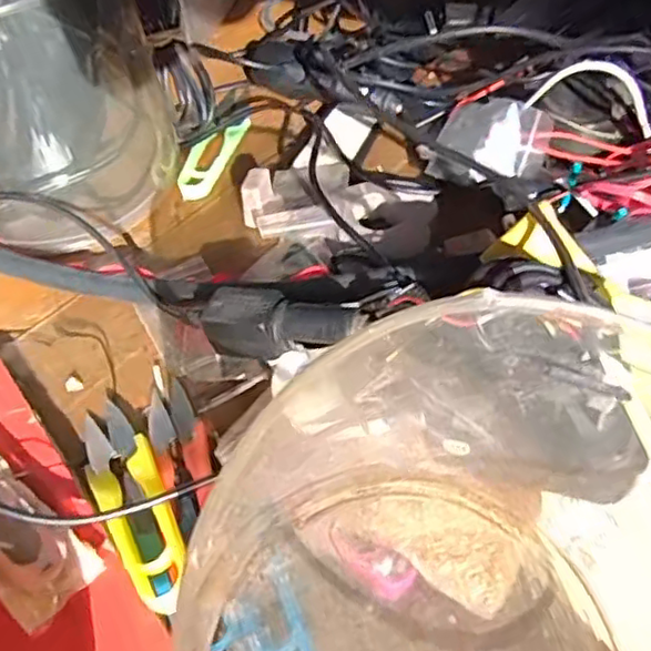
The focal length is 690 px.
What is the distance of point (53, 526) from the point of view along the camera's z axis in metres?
0.236

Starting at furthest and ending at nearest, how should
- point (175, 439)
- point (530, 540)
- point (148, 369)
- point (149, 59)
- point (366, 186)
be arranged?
point (149, 59) > point (366, 186) > point (148, 369) > point (175, 439) > point (530, 540)

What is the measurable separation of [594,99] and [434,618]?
260mm

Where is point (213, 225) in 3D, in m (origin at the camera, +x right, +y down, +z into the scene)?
(-0.058, -0.052, 0.357)

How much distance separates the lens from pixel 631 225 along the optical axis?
0.952 ft

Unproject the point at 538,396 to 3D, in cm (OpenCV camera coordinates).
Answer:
(7.5, 2.5, 24.3)

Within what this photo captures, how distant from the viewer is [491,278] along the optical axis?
241 millimetres

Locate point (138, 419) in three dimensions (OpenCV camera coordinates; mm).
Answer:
(-77, 39, 284)

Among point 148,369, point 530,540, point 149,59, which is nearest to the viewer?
point 530,540

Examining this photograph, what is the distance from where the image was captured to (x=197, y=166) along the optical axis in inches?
15.03

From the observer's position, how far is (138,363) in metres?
0.306

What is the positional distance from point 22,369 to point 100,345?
0.034m

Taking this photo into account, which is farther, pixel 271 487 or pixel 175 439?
pixel 175 439

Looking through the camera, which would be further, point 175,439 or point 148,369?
point 148,369

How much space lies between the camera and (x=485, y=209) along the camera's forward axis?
0.343 m

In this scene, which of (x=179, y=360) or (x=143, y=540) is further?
(x=179, y=360)

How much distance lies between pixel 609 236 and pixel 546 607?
154 mm

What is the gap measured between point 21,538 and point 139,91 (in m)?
0.259

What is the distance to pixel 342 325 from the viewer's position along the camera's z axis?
254 millimetres

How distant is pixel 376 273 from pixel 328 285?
0.021 meters

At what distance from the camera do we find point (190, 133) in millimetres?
396

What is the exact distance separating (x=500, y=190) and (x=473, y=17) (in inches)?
6.79

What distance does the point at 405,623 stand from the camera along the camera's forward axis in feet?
0.712
